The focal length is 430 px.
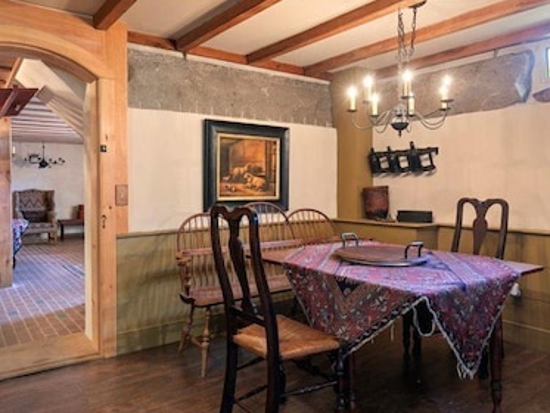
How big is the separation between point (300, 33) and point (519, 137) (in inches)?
77.7

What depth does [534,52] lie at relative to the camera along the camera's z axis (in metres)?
3.48

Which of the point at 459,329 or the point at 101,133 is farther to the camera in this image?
the point at 101,133

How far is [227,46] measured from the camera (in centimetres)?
371

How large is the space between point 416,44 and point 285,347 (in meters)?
2.81

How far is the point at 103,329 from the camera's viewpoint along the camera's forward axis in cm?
313

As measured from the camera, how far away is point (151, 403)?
249cm

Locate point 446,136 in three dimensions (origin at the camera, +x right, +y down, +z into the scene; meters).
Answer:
(1.58, -0.66, 4.09)

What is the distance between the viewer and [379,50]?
3732 mm

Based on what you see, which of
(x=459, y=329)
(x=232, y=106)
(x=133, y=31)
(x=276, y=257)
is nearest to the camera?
(x=459, y=329)

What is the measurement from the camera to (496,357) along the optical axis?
7.99 feet

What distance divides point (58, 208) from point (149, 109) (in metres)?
8.42

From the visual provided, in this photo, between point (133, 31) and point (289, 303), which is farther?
point (289, 303)

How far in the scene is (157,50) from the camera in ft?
11.3

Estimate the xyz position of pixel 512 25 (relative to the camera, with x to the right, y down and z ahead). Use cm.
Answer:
(180, -139, 335)

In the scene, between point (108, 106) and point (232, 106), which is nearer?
point (108, 106)

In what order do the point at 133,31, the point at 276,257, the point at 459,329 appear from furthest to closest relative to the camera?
the point at 133,31
the point at 276,257
the point at 459,329

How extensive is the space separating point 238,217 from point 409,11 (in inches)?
84.2

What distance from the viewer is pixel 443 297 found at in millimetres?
1982

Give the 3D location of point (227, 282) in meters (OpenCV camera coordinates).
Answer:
(-0.25, 0.39, 2.22)

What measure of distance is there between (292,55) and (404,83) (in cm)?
150

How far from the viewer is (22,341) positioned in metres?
3.37

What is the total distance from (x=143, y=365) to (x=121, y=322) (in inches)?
15.6
